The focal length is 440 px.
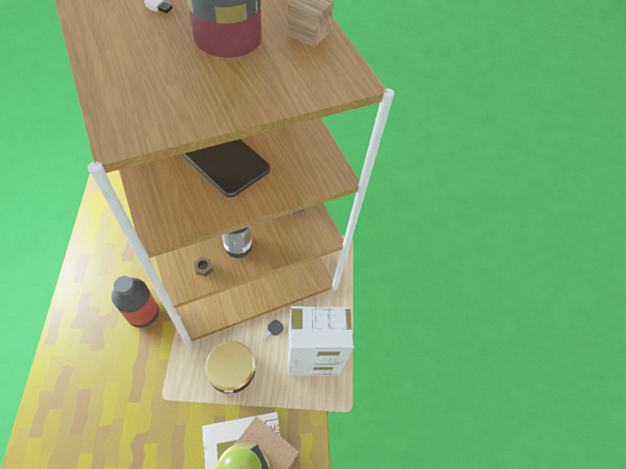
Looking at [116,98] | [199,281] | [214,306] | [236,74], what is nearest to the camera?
[116,98]

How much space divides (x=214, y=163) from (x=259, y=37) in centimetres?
17.9

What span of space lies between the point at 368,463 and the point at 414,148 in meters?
1.320

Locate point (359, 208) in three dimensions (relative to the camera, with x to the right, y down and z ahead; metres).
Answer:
(0.068, -0.038, 0.637)

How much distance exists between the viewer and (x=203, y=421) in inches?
28.95

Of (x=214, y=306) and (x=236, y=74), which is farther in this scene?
(x=214, y=306)

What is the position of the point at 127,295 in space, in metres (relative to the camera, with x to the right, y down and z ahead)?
(-0.308, 0.102, 0.726)

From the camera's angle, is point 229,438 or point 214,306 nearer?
point 229,438

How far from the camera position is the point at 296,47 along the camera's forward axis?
0.492 metres

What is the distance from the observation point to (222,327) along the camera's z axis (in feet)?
2.661

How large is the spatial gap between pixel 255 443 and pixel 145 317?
11.50 inches

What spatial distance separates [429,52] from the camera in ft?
7.859

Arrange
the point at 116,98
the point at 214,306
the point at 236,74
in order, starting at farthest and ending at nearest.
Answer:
the point at 214,306 → the point at 236,74 → the point at 116,98

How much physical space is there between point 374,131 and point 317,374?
46.5 cm

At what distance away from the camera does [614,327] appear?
5.285ft

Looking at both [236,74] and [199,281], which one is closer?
[236,74]

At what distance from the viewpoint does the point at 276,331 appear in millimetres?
822

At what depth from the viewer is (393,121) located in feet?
6.864

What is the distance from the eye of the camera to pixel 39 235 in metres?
1.633

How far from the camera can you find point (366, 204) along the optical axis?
1.822m

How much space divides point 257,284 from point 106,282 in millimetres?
295

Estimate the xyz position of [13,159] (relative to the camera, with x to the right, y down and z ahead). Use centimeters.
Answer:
(-123.6, -31.2, 180.9)

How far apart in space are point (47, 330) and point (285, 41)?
2.196 ft
